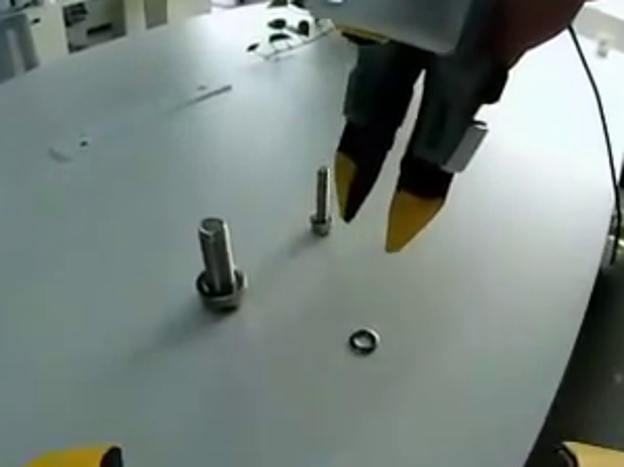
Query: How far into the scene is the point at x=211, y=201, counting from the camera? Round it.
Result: 41 cm.
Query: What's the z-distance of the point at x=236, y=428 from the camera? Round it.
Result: 23 cm.
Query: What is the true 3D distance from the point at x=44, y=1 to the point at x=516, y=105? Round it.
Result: 290 cm.
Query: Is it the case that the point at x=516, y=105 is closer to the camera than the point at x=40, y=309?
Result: No.
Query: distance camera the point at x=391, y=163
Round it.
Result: 48 cm.
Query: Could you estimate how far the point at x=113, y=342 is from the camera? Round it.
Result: 28 cm.
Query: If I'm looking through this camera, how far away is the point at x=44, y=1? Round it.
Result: 221 cm.
